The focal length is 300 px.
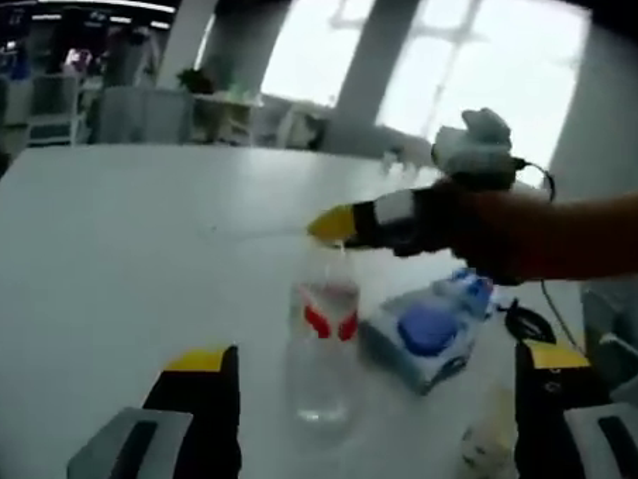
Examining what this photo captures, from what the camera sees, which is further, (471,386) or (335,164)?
(335,164)

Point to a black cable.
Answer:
[527, 323]

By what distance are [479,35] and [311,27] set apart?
231.8 centimetres

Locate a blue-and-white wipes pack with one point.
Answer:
[424, 338]

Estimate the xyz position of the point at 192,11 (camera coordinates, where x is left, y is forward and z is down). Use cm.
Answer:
(247.8, 381.3, -388.1)

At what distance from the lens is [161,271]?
0.349 meters

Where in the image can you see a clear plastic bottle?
(323, 345)

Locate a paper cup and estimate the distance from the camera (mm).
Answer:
(489,440), 150 mm

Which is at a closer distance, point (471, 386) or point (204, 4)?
point (471, 386)

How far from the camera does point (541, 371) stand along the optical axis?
2.84 inches

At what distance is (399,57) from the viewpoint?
2.563 meters

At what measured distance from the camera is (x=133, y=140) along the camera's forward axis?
1.012 m

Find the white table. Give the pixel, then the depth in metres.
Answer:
[116, 255], 0.340 metres

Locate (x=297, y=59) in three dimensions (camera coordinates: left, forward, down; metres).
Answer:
(0.376, 3.560, -2.423)

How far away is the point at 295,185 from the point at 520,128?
2143mm

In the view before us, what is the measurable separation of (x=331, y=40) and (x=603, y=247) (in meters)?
3.878

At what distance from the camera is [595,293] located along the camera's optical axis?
3.383ft

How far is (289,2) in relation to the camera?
3.542 metres

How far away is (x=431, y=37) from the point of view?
228.0cm

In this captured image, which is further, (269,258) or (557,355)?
(269,258)

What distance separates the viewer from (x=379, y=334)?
0.316 metres

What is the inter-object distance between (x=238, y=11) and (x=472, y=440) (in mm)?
6578
